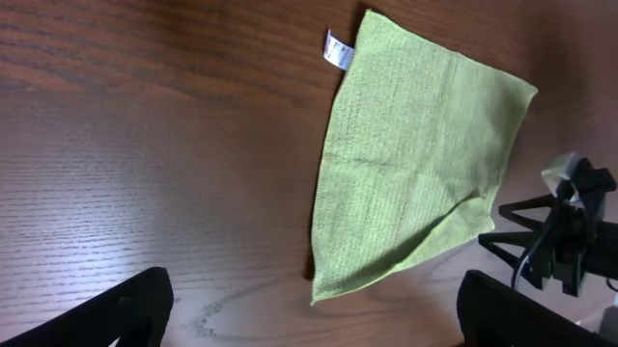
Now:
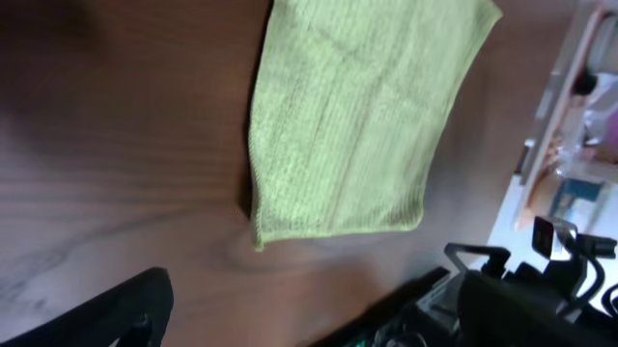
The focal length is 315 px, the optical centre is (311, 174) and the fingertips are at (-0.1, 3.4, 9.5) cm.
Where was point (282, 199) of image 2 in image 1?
[343, 267]
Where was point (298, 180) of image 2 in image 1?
[355, 254]
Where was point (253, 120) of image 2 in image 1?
[314, 224]
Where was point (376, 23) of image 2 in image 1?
[404, 137]
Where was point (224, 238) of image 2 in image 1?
[303, 296]
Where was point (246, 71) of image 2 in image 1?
[309, 196]
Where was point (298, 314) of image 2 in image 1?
out of view
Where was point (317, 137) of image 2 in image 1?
[366, 223]
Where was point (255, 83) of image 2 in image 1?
[314, 202]
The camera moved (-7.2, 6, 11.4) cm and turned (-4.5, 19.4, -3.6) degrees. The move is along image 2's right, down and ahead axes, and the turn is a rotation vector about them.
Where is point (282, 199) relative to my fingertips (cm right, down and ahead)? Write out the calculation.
Match in image 1: (343, 267)
Lens distortion: small
Without the rotation = (343, 267) rotated by (4.5, -19.4, 3.6) degrees = (230, 241)
Parallax in x = 230 - 282 = -52 px
Pixels from centre = 230 - 311 = -81 px
Depth = (focal length * move right - pixels from centre * move ahead) / parallax = (315 * (-7.2) - (-81) * 11.4) / (-52) = (-2268 - (-923.4)) / (-52) = -1344.6 / (-52) = 25.9 cm
Right of the camera = (x - centre x) * depth / focal length = (282 - 311) * 25.9 / 315 = -2.4 cm
Down from the camera = (y - centre y) * depth / focal length = (199 - 174) * 25.9 / 315 = 2.1 cm
Offset = (right, down, depth) - fingertips = (-2.4, 2.1, 25.9) - (-0.1, 3.4, 9.5) = (-2.3, -1.3, 16.4) cm
Between the fingers? no
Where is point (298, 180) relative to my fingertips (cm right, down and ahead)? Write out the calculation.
Match in image 1: (355, 254)
Lens distortion: small
Without the rotation = (355, 254) rotated by (4.5, -19.4, 3.6) degrees = (243, 228)
Parallax in x = 243 - 298 = -55 px
Pixels from centre = 243 - 311 = -68 px
Depth = (focal length * move right - pixels from centre * move ahead) / parallax = (315 * (-7.2) - (-68) * 11.4) / (-55) = (-2268 - (-775.2)) / (-55) = -1492.8 / (-55) = 27.1 cm
Right of the camera = (x - centre x) * depth / focal length = (298 - 311) * 27.1 / 315 = -1.1 cm
Down from the camera = (y - centre y) * depth / focal length = (180 - 174) * 27.1 / 315 = 0.5 cm
Offset = (right, down, depth) - fingertips = (-1.1, 0.5, 27.1) - (-0.1, 3.4, 9.5) = (-1.0, -2.9, 17.6) cm
Between the fingers? no
